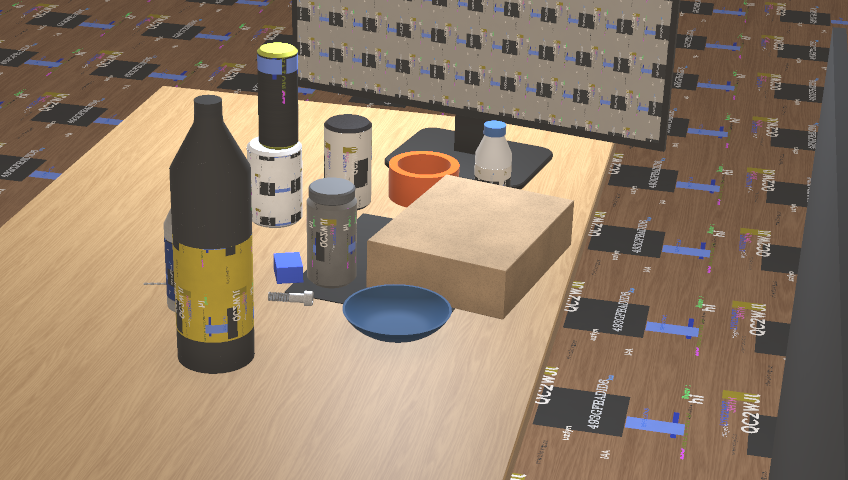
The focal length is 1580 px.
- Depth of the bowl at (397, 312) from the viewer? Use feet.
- Looks like 6.2 ft.
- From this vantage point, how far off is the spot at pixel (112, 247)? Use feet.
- 6.8 ft or so.
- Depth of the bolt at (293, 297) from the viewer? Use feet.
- I'd estimate 6.3 ft.
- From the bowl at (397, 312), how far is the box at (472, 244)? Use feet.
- Around 0.4 ft, point to point.
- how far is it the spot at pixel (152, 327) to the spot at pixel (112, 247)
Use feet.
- About 0.8 ft, straight-line.
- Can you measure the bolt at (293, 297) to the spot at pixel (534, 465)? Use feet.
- The distance is about 3.5 ft.
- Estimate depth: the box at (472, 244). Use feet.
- It's about 6.4 ft away.
